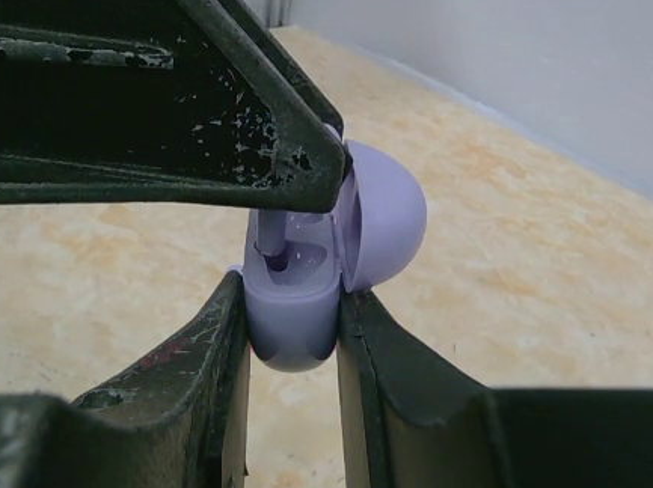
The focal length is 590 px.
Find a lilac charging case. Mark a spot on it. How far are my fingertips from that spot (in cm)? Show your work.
Where the fingertips would meet: at (303, 285), depth ≈ 14.9 cm
Lilac charging case: at (346, 249), depth ≈ 12.6 cm
Ahead = object depth - fingertip depth = 12.6 - 14.9 = -2.3 cm
Right of the fingertips ≈ 1.0 cm
Down from the fingertips ≈ -1.1 cm
Distance = √(ahead² + right² + down²) = √((-2.3)² + 1.0² + (-1.1)²) = 2.7 cm
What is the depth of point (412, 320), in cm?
41.9
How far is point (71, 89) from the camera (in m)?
0.093
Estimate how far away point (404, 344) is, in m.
0.098
